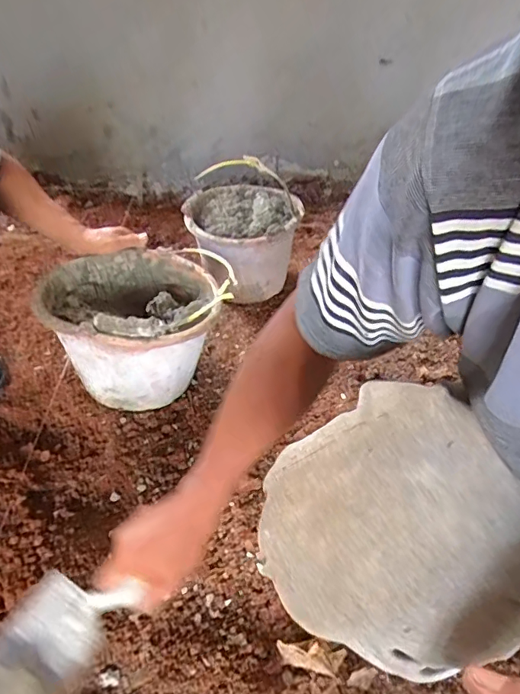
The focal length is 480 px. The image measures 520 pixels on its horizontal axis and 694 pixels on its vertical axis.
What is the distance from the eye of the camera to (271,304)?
106.5 centimetres

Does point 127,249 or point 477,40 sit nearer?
point 127,249

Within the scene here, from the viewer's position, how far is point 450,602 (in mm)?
215

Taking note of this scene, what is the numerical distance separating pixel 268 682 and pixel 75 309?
0.566 metres

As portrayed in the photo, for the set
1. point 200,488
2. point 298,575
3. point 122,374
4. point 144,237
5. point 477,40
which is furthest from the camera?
point 477,40

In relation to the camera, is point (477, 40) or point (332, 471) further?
point (477, 40)

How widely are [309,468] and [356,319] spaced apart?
0.129 meters

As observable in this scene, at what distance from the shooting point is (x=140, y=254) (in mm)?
831

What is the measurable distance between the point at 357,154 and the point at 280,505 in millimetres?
1580

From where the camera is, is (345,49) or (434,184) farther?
(345,49)

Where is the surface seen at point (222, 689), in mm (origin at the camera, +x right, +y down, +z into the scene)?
(-39, 351, 490)

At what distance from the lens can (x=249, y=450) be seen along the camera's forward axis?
0.485 m

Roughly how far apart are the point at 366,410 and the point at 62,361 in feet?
2.407

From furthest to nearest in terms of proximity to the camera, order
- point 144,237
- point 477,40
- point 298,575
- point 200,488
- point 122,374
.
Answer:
1. point 477,40
2. point 144,237
3. point 122,374
4. point 200,488
5. point 298,575

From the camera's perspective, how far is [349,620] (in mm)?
219

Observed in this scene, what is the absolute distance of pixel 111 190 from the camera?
1576mm

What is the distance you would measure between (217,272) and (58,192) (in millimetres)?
879

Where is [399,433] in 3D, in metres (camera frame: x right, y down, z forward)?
(0.075, 0.047, 0.257)

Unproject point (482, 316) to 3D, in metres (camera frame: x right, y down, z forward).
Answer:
(0.119, -0.017, 0.256)

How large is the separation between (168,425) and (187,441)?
48 millimetres

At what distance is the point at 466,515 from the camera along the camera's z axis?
229 millimetres

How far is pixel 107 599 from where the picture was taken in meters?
0.471

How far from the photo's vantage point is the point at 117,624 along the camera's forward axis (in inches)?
20.64
